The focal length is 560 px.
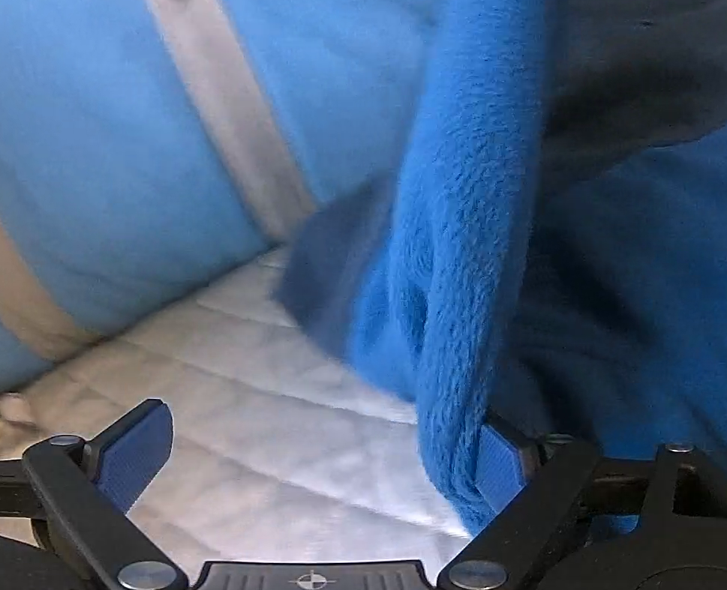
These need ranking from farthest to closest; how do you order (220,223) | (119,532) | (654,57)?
(220,223)
(654,57)
(119,532)

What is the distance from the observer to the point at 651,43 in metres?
0.259

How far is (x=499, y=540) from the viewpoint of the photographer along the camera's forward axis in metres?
0.069

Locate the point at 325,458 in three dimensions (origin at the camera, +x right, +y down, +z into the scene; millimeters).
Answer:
(-15, 70, 229)

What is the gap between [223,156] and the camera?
1.027ft

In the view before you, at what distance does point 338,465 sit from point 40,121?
258 millimetres

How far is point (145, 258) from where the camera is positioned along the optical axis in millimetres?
329

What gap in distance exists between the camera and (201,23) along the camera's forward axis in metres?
0.285

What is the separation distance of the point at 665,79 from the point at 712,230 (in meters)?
0.118

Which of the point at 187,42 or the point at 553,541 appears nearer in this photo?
the point at 553,541

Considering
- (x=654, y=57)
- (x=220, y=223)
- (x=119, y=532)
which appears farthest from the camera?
(x=220, y=223)

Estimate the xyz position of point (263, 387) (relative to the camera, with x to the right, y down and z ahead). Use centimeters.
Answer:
(-5.1, 4.8, 27.8)

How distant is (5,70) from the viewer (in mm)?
265

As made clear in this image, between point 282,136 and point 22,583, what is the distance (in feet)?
0.972

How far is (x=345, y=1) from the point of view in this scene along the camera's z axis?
0.963 ft

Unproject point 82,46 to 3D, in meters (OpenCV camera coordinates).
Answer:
(-0.165, -0.148, 0.274)

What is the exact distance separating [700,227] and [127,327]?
1.150 feet

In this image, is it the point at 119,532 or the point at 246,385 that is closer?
the point at 119,532

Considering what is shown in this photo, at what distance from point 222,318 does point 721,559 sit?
309mm

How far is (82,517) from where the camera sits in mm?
69

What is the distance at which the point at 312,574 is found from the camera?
6.2 cm

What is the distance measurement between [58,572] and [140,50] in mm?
303

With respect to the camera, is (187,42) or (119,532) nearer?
(119,532)
